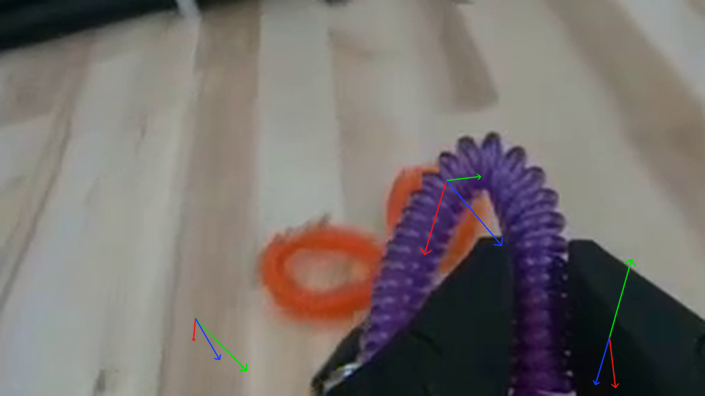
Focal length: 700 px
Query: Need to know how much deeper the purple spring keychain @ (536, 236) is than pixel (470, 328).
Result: Roughly 32 millimetres
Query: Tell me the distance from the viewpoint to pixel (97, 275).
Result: Roughly 353 millimetres
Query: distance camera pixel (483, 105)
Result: Roughly 366 millimetres
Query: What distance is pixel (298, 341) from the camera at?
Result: Roughly 288 millimetres
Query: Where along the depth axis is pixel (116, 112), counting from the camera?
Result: Roughly 459 millimetres
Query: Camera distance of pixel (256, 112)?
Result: Roughly 418 millimetres
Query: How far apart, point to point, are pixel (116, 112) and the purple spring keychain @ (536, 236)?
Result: Roughly 396 millimetres
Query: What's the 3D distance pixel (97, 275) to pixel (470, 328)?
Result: Roughly 308 millimetres
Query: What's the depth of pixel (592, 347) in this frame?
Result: Roughly 84 millimetres
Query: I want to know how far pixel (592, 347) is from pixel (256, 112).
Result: Roughly 352 millimetres
